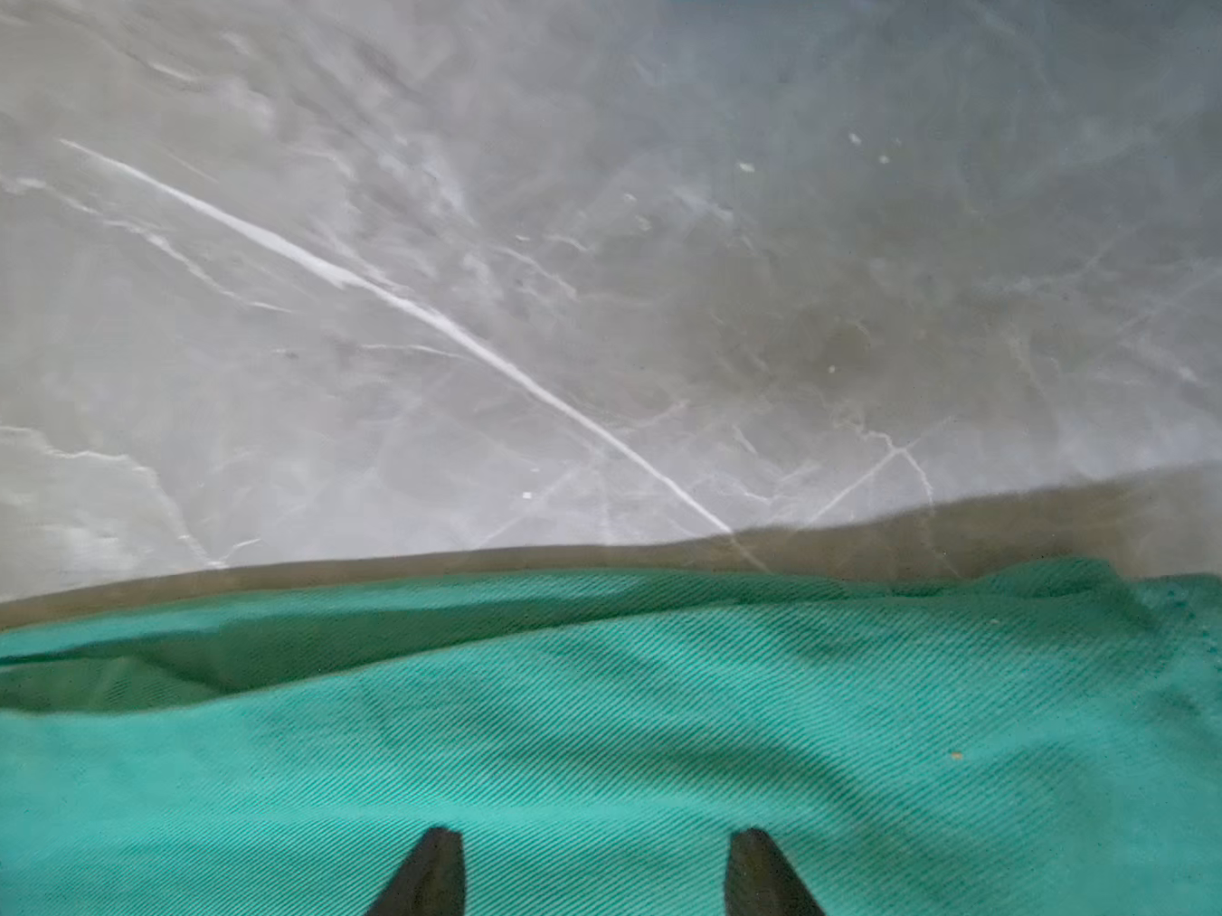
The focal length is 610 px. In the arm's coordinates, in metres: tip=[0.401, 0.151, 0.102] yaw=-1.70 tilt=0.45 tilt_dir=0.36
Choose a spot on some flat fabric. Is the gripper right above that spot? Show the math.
Flat fabric: pixel (637, 720)
Where the gripper would land: (642, 681)
Offset right in the picture: about -0.001 m
Offset up in the picture: about -0.010 m
Picture right, in the arm's axes = (cos(yaw), sin(yaw)) = (cos(-1.70), sin(-1.70)) = (-0.129, -0.992)
Picture up, in the arm's axes = (-sin(yaw), cos(yaw)) = (0.992, -0.129)
Move = offset right * picture right + offset up * picture up = -0.001 * (-0.129, -0.992) + (-0.010) * (0.992, -0.129) = (-0.010, 0.002) m
Goal = tip + move = (0.401, 0.151) + (-0.010, 0.002) = (0.391, 0.153) m
Length of the move = sqrt((-0.010)^2 + 0.002^2) = 0.010 m
Lined up (within 0.02 m)? 0.010 < 0.02, so yes
